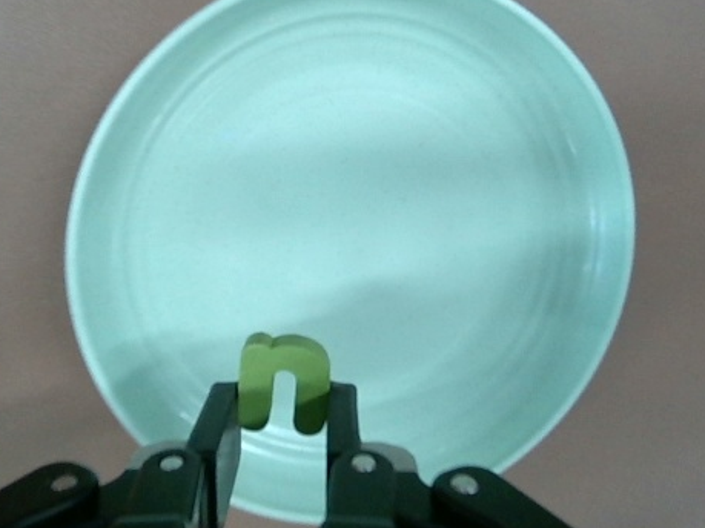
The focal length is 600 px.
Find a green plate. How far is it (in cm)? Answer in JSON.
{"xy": [363, 160], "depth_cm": 21.5}
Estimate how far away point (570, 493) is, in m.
0.264
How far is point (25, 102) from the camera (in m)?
0.199
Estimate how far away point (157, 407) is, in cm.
20.7
